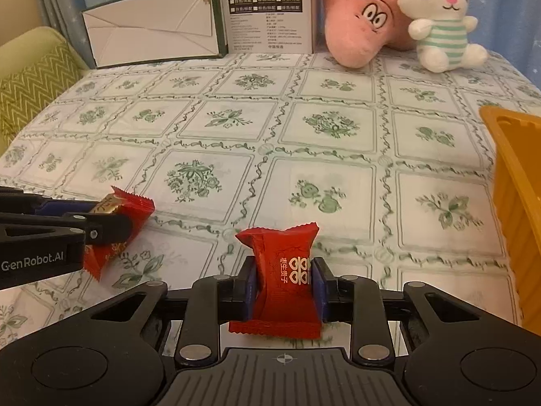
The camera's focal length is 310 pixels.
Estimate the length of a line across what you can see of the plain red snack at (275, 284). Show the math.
True span ≈ 4.9 cm
Endpoints: (275, 230), (275, 336)
Span in the image = 336 - 230 = 106 px
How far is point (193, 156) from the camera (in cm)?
25.8
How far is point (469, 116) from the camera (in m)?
0.28
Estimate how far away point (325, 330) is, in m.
0.14
